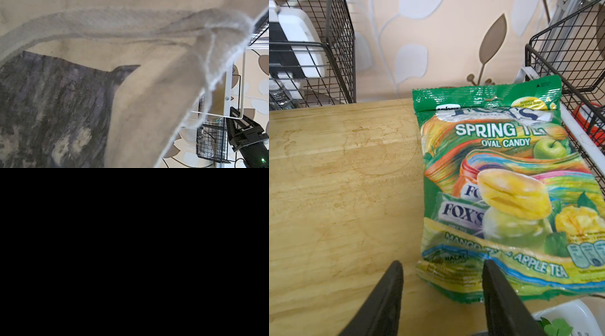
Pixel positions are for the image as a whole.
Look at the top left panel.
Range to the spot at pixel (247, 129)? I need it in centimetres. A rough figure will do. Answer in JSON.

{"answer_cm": 53}

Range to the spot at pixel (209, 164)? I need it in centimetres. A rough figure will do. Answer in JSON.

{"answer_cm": 84}

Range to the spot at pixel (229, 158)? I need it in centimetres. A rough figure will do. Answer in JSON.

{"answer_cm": 82}

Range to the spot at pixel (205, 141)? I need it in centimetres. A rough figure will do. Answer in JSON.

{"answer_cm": 80}

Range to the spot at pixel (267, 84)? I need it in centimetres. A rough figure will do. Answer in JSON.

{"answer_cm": 86}

